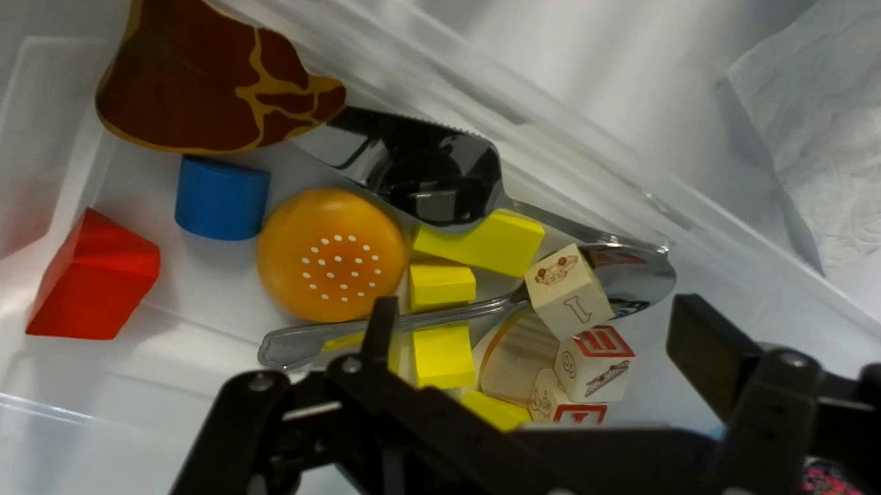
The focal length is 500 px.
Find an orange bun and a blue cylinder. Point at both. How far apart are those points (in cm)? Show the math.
Orange bun: pixel (330, 255), depth ≈ 23.3 cm
Blue cylinder: pixel (222, 199), depth ≈ 21.6 cm
Difference across the image ≈ 4.9 cm
Depth difference = 23.3 - 21.6 = 1.7 cm
Total distance = √(difference across the image² + depth difference²) = √(4.9² + 1.7²) = 5.2 cm
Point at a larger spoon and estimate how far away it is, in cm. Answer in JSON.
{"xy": [441, 171], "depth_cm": 22.7}
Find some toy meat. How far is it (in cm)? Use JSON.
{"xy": [200, 82], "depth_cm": 19.5}
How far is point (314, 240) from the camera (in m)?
0.229
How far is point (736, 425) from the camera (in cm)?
8.7
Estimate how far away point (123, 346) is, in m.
0.251
